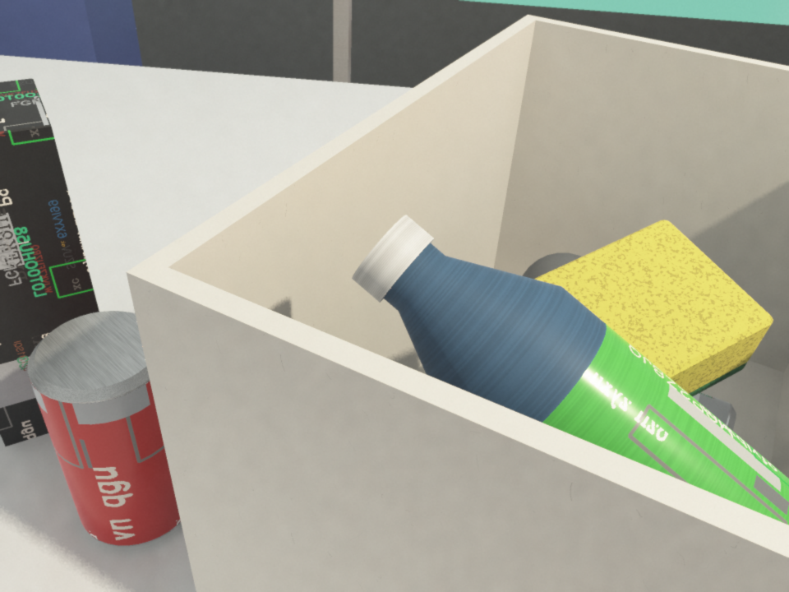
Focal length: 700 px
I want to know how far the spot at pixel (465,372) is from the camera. 0.225 metres.
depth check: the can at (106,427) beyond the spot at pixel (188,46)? No
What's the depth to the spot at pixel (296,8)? It's roughly 4.127 metres from the lens.
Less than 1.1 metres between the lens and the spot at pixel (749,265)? Yes
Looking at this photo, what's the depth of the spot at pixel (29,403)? The depth is 0.433 metres.
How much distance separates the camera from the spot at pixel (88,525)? Around 0.385 metres.
